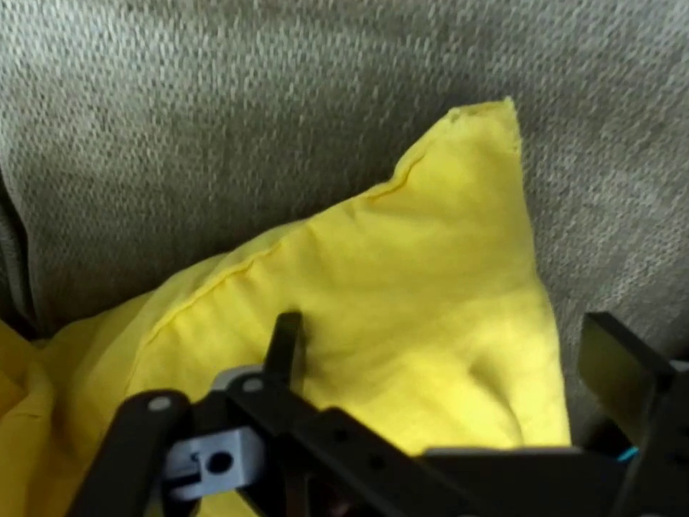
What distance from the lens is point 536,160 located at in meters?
0.192

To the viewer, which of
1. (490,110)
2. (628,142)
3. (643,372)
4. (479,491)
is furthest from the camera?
(628,142)

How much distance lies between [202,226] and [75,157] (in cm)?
5.1

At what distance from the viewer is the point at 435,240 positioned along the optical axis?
159 mm

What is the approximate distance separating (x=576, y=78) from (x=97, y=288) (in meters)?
0.208

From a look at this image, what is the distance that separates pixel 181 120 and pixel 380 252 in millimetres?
81

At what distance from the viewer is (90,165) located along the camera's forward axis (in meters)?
0.192

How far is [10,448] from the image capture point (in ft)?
0.555

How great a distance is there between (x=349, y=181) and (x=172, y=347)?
8.6 centimetres

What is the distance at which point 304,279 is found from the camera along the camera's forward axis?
0.167m

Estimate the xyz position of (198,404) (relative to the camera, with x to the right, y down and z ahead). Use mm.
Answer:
(-33, 33, 118)

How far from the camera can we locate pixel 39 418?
184mm

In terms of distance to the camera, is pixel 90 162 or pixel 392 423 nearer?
pixel 392 423

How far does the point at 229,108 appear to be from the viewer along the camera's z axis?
175 millimetres

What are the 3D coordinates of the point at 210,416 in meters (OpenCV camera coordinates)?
(-0.029, 0.034, 0.113)

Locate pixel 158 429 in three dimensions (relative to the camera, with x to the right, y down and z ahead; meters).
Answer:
(-0.035, 0.032, 0.100)

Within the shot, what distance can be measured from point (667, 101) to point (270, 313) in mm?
149

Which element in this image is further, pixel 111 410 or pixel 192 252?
pixel 192 252

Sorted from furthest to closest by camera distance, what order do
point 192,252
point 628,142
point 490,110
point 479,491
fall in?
point 192,252 → point 628,142 → point 490,110 → point 479,491

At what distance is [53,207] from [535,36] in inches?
7.20

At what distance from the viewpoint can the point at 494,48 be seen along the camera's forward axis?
0.164 metres

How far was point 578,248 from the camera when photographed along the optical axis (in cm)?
22.2
